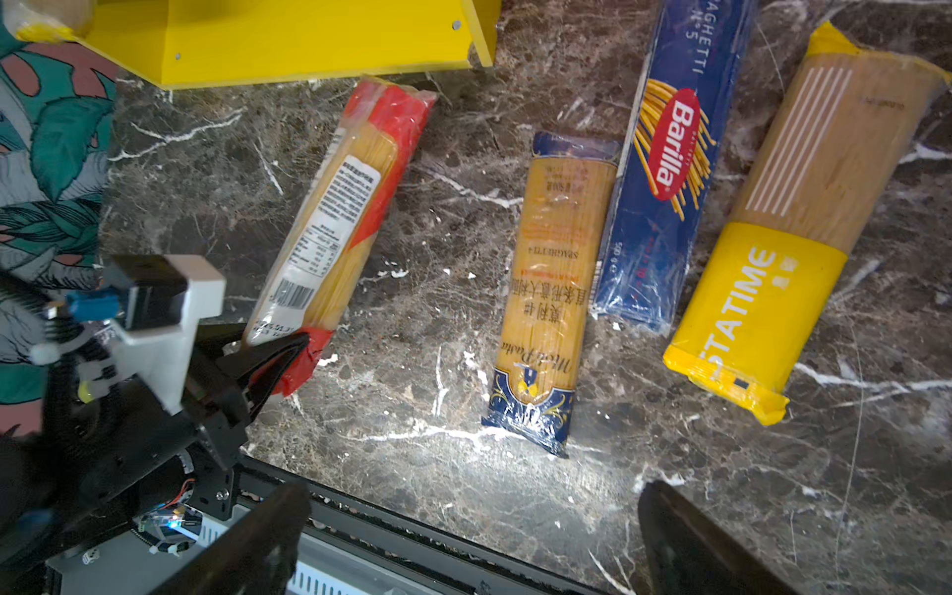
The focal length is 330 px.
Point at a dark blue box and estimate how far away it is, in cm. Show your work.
Pixel: (665, 170)
Edge pixels: (626, 145), (713, 168)
Apparent size = √((713 - 626)² + (168 - 145)²) = 90 px
Physical size ≈ 6.9 cm
Distance = focal length · physical size / apparent size = 330 · 6.9 / 90 = 25.3 cm
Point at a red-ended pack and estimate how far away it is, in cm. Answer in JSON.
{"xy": [340, 216], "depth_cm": 26.8}
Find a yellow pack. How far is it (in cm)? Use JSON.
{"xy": [803, 227], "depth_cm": 24.8}
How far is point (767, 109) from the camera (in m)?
0.28
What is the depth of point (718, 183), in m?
0.29
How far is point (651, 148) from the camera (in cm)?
26.5
